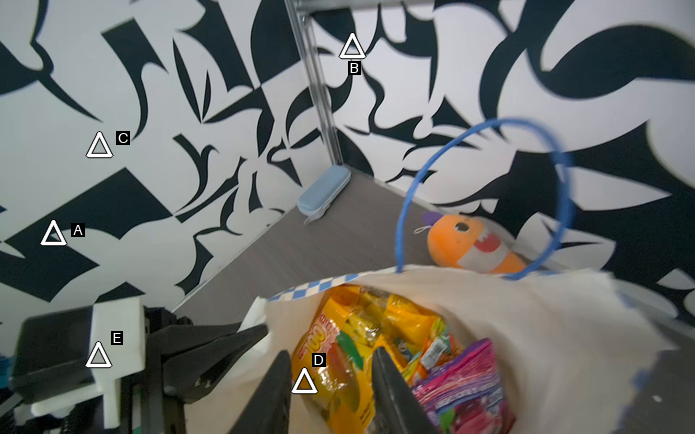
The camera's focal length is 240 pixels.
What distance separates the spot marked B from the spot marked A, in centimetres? ~67.6 cm
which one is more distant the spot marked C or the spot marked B The spot marked B
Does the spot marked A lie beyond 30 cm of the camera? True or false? True
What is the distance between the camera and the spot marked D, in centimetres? ~7.3 cm
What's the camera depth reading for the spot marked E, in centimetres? ~12.1 cm
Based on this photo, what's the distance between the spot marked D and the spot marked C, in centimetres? ~57.2 cm
